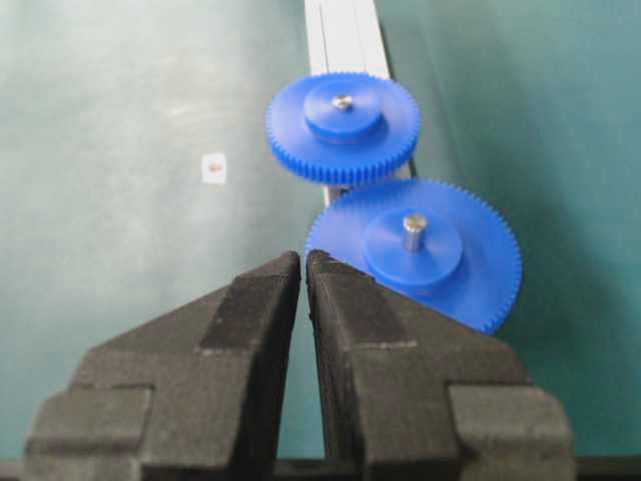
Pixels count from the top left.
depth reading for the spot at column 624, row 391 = 37 centimetres
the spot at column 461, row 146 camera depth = 49 centimetres
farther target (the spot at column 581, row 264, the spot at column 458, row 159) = the spot at column 458, row 159
